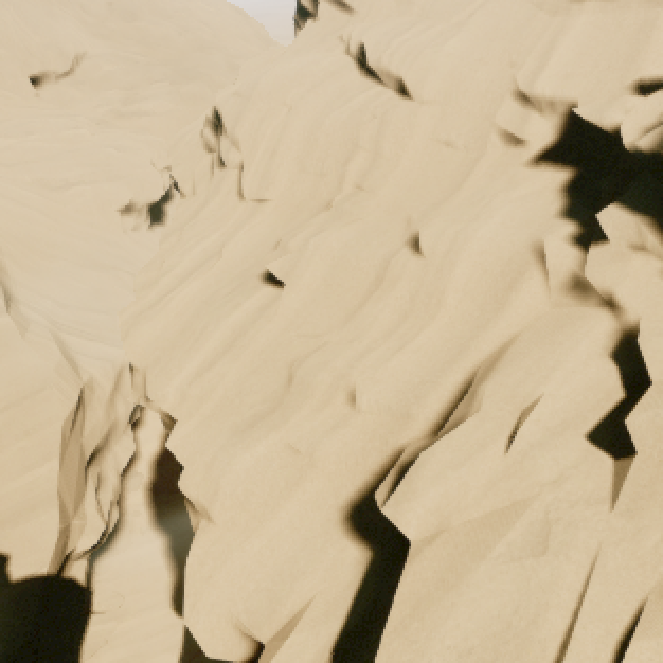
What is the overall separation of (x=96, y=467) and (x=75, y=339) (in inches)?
163

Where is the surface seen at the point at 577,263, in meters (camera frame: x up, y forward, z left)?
(0.66, 6.34, -2.36)

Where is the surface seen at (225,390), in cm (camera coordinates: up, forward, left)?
(-59, 775, 114)

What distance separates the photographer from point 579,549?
4.22 m

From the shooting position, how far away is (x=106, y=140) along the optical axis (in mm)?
31018

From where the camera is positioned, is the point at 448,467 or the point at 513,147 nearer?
the point at 448,467

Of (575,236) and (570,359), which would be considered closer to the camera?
(570,359)

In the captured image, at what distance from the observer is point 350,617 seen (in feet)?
17.7

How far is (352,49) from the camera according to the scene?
10.9 m

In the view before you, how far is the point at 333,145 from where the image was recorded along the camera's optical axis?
9.72 metres

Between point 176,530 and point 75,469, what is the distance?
6131mm

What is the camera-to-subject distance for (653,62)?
7014mm

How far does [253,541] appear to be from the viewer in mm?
6456

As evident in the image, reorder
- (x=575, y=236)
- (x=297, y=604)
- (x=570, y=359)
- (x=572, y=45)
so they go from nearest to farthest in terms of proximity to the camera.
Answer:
(x=570, y=359) < (x=297, y=604) < (x=575, y=236) < (x=572, y=45)

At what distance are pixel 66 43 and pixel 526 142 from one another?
34009mm

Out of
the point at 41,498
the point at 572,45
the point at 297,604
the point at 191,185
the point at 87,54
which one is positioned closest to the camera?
the point at 297,604

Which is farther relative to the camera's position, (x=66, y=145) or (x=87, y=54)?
(x=87, y=54)

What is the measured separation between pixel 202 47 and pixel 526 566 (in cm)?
4488

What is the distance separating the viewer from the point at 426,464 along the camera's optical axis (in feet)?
17.0

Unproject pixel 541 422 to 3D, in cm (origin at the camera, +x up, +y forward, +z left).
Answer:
(-63, 500, -152)

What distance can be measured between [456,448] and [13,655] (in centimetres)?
1427

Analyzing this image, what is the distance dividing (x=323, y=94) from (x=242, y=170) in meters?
1.93

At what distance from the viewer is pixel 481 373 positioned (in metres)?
6.06
